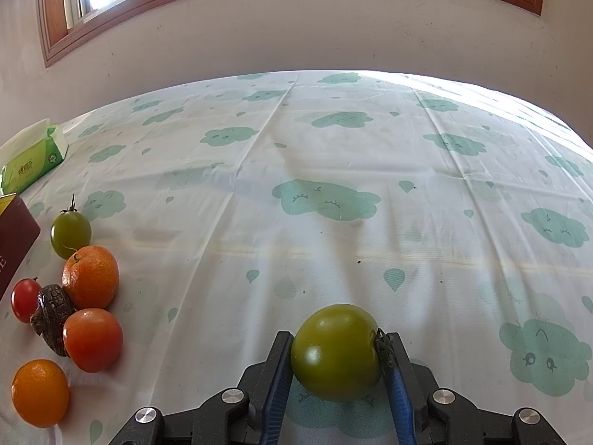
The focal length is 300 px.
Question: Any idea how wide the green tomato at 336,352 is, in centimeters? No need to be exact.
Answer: Probably around 3 centimeters.

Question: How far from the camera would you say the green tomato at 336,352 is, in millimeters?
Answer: I'd say 96 millimeters.

